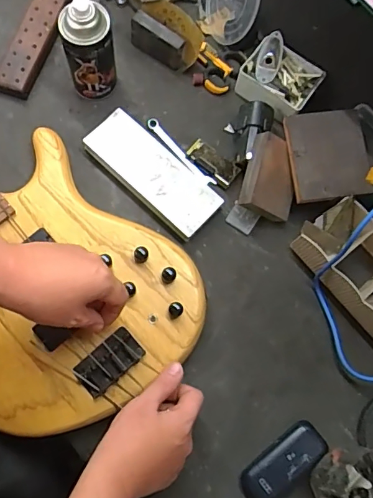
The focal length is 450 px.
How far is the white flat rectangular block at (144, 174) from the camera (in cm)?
62.3
